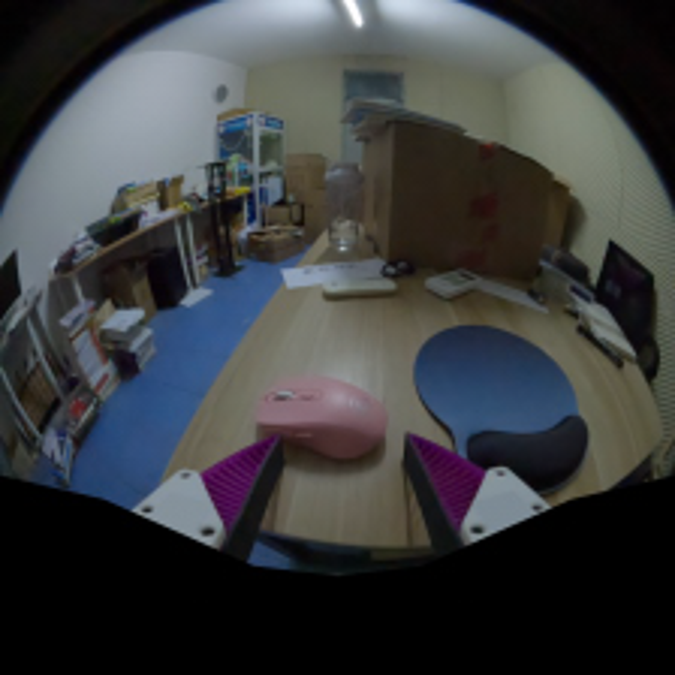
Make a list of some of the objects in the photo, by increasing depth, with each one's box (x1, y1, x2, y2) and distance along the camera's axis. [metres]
1. pink computer mouse: [256, 377, 389, 458]; 0.184 m
2. blue mouse pad: [416, 325, 579, 458]; 0.260 m
3. white power strip: [322, 277, 398, 298]; 0.428 m
4. white calculator: [425, 268, 482, 298]; 0.435 m
5. large cardboard box: [365, 121, 557, 280]; 0.443 m
6. white paper sheet: [476, 280, 548, 313]; 0.477 m
7. white paper sheet: [280, 259, 386, 289]; 0.487 m
8. clear plastic bottle: [325, 163, 365, 253]; 0.523 m
9. book stack: [99, 307, 157, 377]; 1.156 m
10. large cardboard box: [102, 259, 157, 322]; 1.419 m
11. large cardboard box: [247, 226, 304, 262]; 2.413 m
12. large cardboard box: [283, 154, 328, 202]; 2.702 m
13. large cardboard box: [265, 202, 301, 226]; 2.767 m

